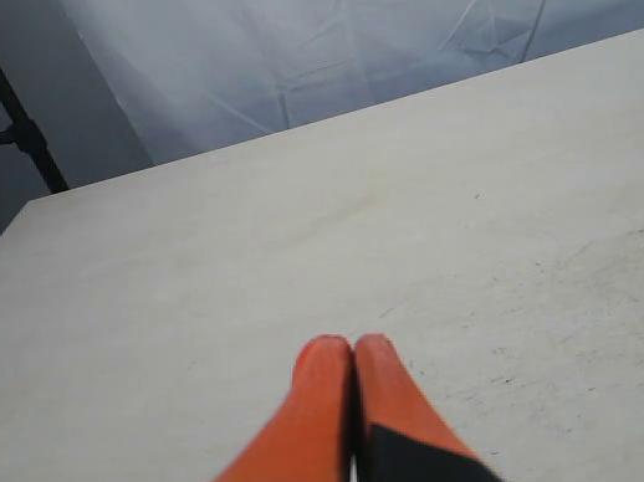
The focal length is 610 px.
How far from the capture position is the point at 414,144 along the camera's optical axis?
0.579m

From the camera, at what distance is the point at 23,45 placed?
2.343 feet

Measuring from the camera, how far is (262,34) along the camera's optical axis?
69.9 centimetres

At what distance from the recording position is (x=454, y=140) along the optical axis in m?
0.560

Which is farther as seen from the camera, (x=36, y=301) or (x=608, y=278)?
(x=36, y=301)

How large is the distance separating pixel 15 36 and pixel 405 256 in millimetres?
545

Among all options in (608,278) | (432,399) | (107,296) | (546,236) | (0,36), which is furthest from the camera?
(0,36)

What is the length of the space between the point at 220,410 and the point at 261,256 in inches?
5.98

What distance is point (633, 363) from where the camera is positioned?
0.314m

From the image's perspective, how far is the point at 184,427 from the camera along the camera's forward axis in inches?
14.64

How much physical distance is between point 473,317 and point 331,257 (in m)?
0.131

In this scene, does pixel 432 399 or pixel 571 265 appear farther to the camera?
pixel 571 265

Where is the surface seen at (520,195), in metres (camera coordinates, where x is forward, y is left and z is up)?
(0.459, -0.150, 0.034)

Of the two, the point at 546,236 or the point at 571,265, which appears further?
the point at 546,236

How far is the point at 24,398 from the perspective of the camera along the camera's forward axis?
1.446ft

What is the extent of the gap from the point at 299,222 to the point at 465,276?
169 mm

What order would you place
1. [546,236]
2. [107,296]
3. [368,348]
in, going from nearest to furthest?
[368,348]
[546,236]
[107,296]

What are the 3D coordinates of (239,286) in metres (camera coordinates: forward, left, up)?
(0.472, 0.063, -0.035)

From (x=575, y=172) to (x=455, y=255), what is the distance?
4.92 inches

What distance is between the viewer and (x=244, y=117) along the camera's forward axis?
2.511 ft

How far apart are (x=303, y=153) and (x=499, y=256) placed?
282mm

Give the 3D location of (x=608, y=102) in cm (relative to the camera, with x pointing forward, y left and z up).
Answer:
(53.6, -25.5, 12.3)

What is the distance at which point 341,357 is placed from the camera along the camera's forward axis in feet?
0.346
